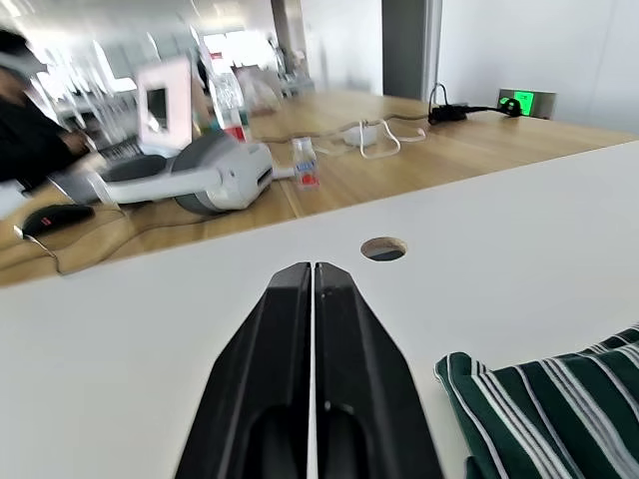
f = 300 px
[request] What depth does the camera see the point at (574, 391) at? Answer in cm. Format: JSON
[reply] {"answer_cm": 16.1}
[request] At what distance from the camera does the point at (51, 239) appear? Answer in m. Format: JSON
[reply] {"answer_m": 0.486}
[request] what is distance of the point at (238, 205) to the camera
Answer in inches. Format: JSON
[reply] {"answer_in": 17.6}
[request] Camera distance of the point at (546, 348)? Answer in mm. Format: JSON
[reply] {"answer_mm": 203}
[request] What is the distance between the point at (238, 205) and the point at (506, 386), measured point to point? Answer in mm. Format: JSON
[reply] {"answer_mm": 388}
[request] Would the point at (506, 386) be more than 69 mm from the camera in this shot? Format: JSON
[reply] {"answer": true}
